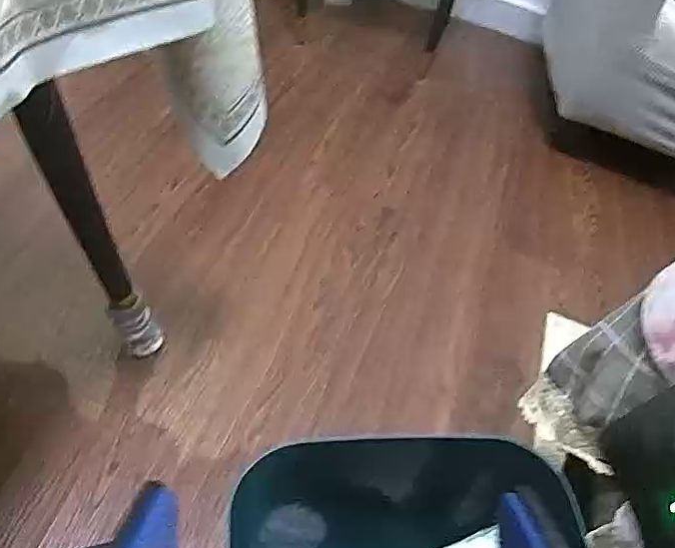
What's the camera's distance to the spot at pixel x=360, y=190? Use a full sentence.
Relative to the camera, the spot at pixel x=360, y=190 sits at a depth of 100.3 cm.
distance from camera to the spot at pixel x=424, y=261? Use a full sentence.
From where the picture was taken, the spot at pixel x=424, y=261 is about 90.7 cm away.
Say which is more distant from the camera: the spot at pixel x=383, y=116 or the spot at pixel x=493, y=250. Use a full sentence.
Measured from the camera, the farther of the spot at pixel x=383, y=116 and the spot at pixel x=493, y=250 is the spot at pixel x=383, y=116.
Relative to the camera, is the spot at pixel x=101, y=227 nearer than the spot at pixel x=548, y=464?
No.
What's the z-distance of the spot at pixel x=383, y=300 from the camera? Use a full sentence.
From the lens, the spot at pixel x=383, y=300 is about 84.1 cm away.
